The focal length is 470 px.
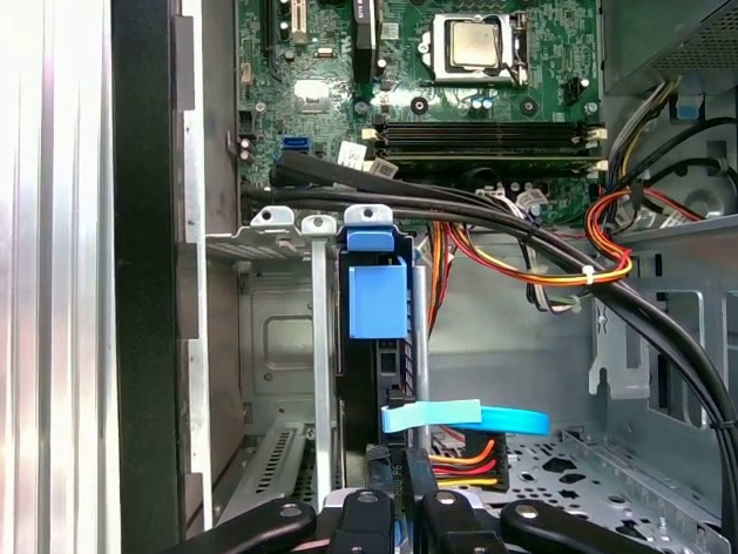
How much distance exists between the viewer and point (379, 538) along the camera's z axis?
9.0 cm

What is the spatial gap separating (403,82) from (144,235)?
0.732 feet

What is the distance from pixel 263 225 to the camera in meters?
0.166

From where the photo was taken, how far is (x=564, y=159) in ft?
0.920

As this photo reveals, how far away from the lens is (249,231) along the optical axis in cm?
17.2

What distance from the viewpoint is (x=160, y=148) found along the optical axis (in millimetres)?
147

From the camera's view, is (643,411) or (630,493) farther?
(643,411)

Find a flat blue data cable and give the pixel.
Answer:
[464, 414]

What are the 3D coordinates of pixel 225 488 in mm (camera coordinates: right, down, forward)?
(-72, 106, 229)

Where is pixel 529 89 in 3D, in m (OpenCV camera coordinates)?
(0.109, -0.128, 0.316)

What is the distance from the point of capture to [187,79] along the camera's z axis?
154 millimetres

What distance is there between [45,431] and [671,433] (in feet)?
1.292

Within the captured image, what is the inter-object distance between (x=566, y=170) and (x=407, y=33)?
0.140 metres

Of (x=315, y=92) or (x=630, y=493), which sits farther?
(x=315, y=92)

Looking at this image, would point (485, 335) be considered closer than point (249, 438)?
No

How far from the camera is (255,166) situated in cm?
30.5

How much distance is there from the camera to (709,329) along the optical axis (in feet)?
0.736

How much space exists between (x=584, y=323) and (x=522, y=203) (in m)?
0.104
